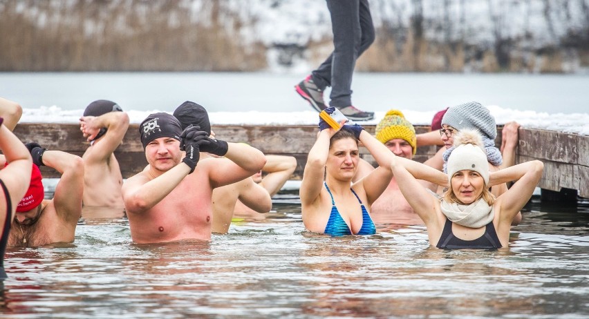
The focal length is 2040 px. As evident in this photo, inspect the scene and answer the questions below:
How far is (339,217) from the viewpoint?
16.9m

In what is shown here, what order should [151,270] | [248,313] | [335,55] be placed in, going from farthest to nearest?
[335,55], [151,270], [248,313]

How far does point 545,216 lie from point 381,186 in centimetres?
454

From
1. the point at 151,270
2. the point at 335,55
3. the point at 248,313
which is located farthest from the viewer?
the point at 335,55

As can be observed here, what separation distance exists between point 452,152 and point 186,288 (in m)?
3.18

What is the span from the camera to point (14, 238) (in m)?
15.6

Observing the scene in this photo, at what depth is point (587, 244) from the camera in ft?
54.6

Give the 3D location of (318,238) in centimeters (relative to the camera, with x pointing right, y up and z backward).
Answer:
(20, -65, -1678)

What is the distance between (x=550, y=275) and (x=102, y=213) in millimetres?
8817

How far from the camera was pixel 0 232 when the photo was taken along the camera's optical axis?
12047 millimetres

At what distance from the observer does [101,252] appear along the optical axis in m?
15.3

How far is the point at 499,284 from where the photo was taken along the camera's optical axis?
1263cm

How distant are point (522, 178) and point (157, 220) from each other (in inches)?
111

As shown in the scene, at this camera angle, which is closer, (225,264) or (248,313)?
(248,313)

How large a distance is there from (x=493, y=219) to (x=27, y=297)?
4338mm

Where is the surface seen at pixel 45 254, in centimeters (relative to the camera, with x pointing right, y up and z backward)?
(-181, -69, -1490)

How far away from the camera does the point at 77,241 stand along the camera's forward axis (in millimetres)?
16469

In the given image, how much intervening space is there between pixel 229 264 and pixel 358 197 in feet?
10.5

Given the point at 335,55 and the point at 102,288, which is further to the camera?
the point at 335,55

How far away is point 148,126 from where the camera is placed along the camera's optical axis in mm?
15375

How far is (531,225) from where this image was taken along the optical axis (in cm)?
1969

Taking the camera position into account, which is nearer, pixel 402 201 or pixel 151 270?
pixel 151 270

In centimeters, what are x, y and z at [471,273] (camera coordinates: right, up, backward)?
(115, -74, -1330)
